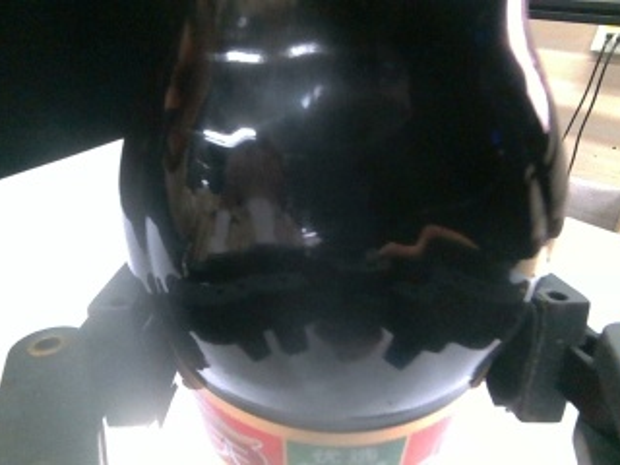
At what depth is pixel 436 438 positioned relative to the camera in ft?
0.268

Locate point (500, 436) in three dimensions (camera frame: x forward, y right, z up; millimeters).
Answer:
(190, 83, -90)

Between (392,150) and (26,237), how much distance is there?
13.46 inches

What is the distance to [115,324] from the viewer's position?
69mm

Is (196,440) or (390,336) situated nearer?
(390,336)

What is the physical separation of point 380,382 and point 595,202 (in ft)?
4.992

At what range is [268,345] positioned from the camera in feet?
0.203

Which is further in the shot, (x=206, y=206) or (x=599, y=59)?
(x=599, y=59)

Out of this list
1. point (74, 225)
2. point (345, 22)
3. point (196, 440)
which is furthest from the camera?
point (74, 225)

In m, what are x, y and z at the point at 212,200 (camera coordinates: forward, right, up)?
(0.057, -0.013, 0.004)

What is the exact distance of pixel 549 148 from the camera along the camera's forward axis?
0.059 metres

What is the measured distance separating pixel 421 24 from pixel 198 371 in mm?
62

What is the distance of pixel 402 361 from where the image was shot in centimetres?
6.4

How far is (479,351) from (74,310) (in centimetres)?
24.6

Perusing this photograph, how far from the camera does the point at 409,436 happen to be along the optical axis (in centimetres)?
7.6

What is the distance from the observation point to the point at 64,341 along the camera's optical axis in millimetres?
64

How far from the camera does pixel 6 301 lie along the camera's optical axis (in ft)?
0.821

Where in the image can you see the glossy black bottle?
[345,175]
